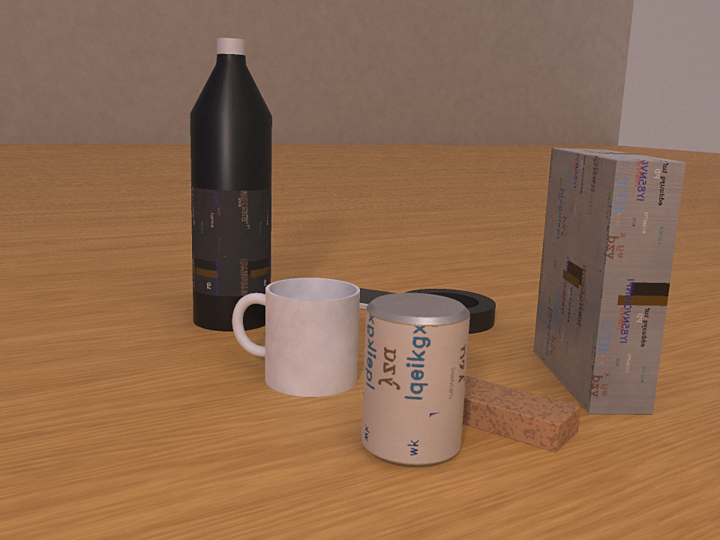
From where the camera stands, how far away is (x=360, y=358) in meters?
0.735

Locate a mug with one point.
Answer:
[306,335]

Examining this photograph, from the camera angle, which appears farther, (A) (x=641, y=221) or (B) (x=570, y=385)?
(B) (x=570, y=385)

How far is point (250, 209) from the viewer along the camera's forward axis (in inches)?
30.96

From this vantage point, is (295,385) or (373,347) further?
(295,385)

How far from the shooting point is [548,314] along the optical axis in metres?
0.728

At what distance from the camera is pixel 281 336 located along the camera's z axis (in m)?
0.632

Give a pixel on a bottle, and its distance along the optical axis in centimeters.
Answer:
(230, 193), 77.4 centimeters

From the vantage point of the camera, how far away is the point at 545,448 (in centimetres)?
55.1

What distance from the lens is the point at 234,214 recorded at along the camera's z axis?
780mm

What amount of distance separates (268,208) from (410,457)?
0.382 metres

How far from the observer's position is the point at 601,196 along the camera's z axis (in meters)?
0.601

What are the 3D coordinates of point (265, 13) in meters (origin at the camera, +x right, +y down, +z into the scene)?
(-0.538, -1.453, 4.170)

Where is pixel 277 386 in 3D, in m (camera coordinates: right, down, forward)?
(-0.073, 0.102, 0.645)

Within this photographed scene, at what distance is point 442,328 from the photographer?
1.620 ft

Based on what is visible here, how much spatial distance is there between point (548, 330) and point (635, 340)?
127mm

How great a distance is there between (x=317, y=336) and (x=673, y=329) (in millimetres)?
480

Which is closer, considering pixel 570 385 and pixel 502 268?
pixel 570 385

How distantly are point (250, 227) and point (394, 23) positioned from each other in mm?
4131
